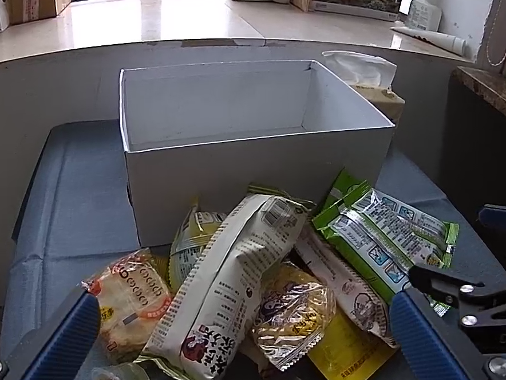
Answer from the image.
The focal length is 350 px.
Suppose a half-photo thumbnail must include the orange cracker pack at (128, 302). Which half, left or right, should it show?

Left

Should a rope on the orange cracker pack at (128, 302) be pulled rightwards to centre it in the frame?

Yes

